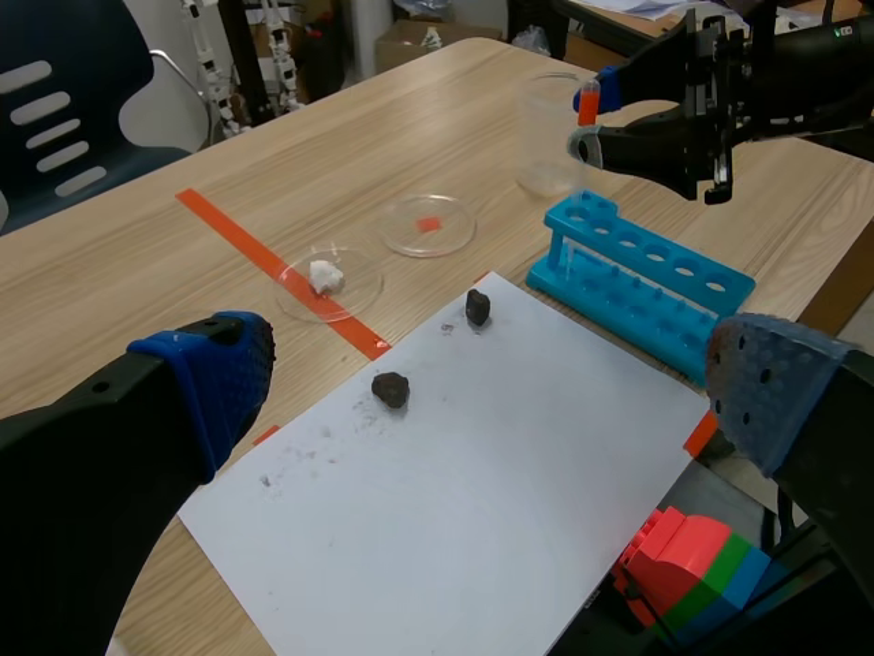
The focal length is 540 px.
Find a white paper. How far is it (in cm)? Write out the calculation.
Pixel: (478, 466)
Endpoints: (370, 363), (565, 628)
Apparent size = sqrt((565 - 370)**2 + (628 - 363)**2) = 329 px
Real size ~ 21.3 cm
Depth = focal length * real size / apparent size = 540 * 21.3 / 329 = 35.0 cm
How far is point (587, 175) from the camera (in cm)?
55.6
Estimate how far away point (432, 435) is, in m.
0.357
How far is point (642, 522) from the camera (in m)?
0.315
